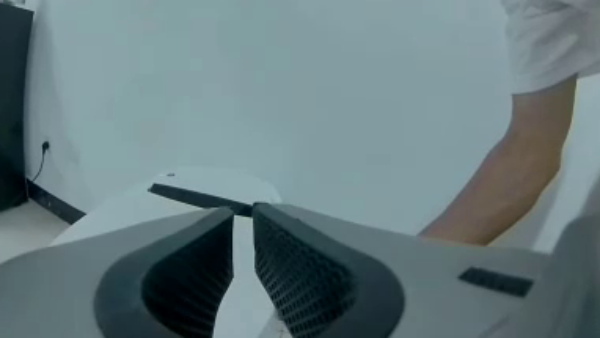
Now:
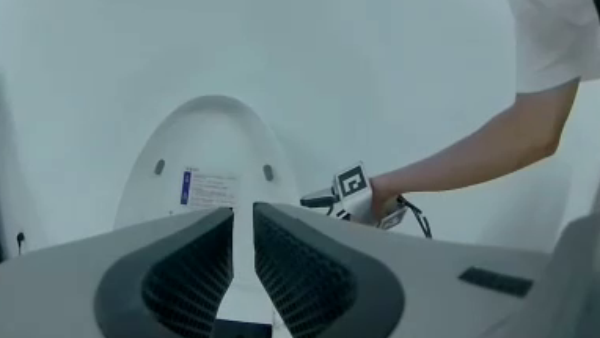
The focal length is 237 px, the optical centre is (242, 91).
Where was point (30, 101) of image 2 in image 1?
[71, 19]
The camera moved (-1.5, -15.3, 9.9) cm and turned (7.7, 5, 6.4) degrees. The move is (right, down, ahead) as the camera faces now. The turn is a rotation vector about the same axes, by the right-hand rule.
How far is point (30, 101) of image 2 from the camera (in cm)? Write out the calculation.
In image 1: (71, 19)
Lens distortion: too large to triangulate
Depth ≈ 77.8 cm
